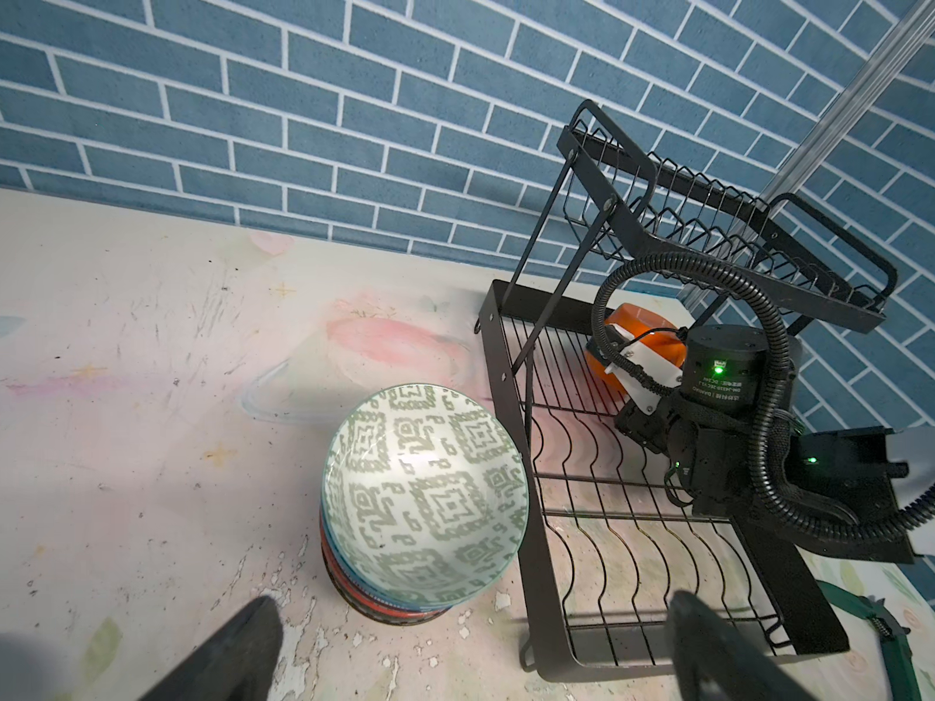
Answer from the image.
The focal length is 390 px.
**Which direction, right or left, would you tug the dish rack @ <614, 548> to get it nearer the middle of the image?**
left

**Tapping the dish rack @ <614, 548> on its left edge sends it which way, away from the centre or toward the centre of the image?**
away from the centre

